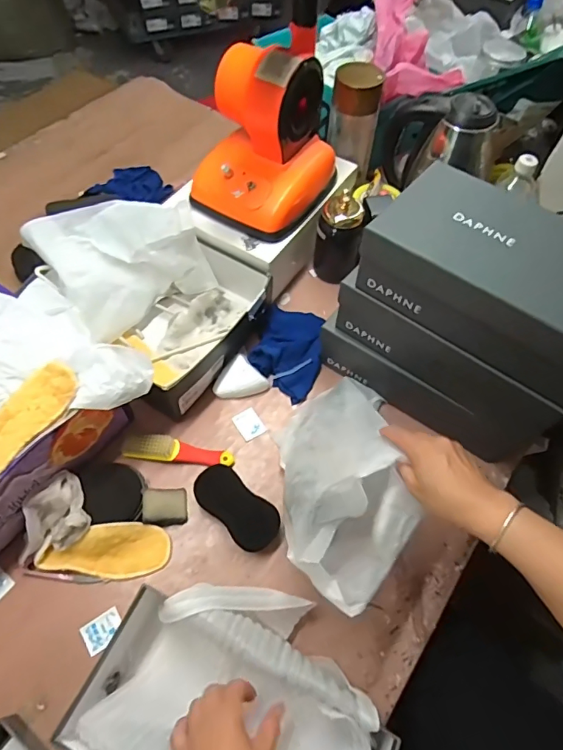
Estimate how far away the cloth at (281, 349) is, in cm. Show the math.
Edges: (309, 313), (273, 387)
True span ≈ 13.3 cm
Span in the image = √((309 - 273)² + (387 - 313)²) = 82 px
Focal length ≈ 470 px
Distance = focal length × true span / span in the image = 470 × 13.3 / 82 = 76.2 cm
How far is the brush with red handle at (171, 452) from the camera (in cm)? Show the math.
Edges: (122, 447), (233, 456)
True span ≈ 15.9 cm
Span in the image = √((233 - 122)² + (456 - 447)²) = 111 px
Distance = focal length × true span / span in the image = 470 × 15.9 / 111 = 67.3 cm
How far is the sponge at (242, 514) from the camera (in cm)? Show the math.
Edges: (201, 472), (273, 543)
True span ≈ 13.5 cm
Span in the image = √((273 - 201)² + (543 - 472)²) = 101 px
Distance = focal length × true span / span in the image = 470 × 13.5 / 101 = 62.8 cm
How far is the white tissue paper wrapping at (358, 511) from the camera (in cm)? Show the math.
Edges: (304, 402), (374, 595)
True span ≈ 25.8 cm
Span in the image = √((374 - 304)² + (595 - 402)²) = 205 px
Distance = focal length × true span / span in the image = 470 × 25.8 / 205 = 59.2 cm
